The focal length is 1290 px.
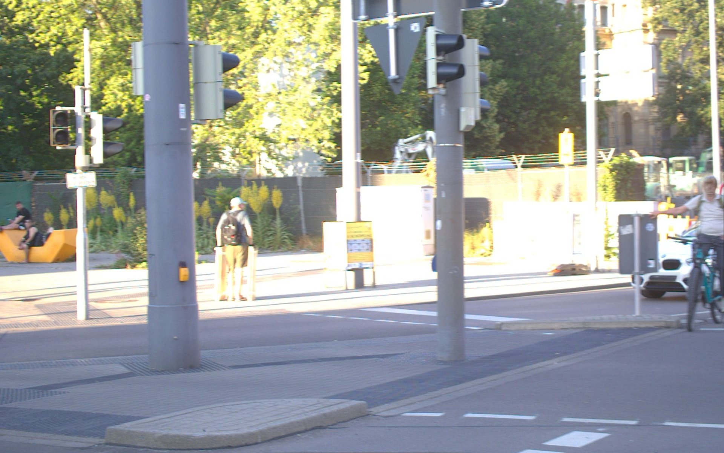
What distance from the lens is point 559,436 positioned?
8.52m

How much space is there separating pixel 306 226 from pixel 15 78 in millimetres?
26560

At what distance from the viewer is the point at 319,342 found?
599 inches

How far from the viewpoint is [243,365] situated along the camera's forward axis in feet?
43.1

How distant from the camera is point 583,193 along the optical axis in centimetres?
3225

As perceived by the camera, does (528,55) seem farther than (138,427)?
Yes

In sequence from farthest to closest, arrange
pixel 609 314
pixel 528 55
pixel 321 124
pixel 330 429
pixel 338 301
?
pixel 528 55 → pixel 321 124 → pixel 338 301 → pixel 609 314 → pixel 330 429

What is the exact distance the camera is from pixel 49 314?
70.5 ft

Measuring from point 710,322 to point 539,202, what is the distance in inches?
705

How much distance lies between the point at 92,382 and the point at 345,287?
1344 cm

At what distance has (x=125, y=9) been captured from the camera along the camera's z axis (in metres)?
56.7

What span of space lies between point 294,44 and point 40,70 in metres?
13.4

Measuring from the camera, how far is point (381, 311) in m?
20.3

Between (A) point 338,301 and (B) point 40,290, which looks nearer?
(A) point 338,301

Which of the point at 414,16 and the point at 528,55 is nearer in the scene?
the point at 414,16

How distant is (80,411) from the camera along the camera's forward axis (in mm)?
10037

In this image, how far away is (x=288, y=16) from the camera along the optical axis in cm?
5497

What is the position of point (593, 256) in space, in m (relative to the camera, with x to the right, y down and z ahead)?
(4.97, 0.73, 27.44)

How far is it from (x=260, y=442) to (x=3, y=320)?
537 inches

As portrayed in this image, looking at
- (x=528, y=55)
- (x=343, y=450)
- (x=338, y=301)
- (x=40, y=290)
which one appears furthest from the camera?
(x=528, y=55)

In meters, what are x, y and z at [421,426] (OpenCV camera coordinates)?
(0.43, 1.42, 9.00)

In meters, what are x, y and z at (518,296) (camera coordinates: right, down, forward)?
(2.77, 1.29, 22.50)

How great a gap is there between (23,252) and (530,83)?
41167 mm
